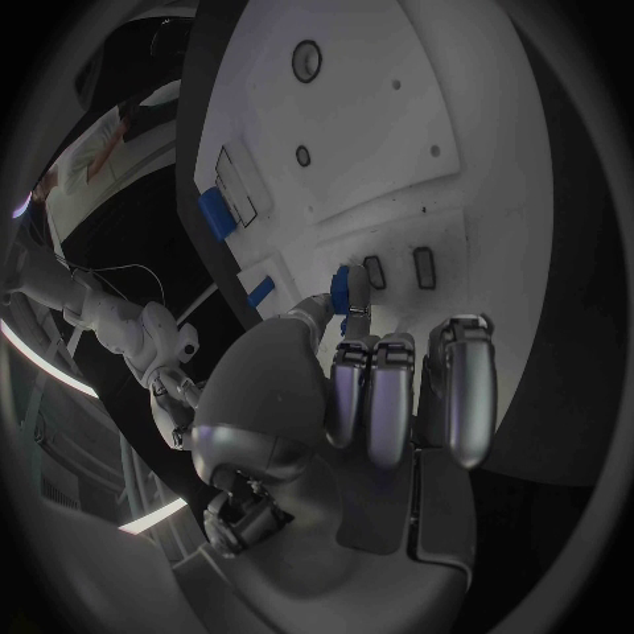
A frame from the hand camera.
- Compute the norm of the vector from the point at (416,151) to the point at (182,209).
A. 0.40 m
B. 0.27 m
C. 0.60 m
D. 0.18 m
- C
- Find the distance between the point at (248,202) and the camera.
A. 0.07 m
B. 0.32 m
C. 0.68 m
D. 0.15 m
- D
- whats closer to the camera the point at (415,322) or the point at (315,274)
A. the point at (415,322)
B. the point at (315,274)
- A
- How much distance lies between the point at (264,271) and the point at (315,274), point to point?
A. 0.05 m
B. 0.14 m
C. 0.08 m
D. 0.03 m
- C
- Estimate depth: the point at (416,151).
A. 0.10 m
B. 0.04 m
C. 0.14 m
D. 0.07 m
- D
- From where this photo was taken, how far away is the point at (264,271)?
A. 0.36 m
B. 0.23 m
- B
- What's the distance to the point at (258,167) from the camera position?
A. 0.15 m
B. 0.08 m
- A
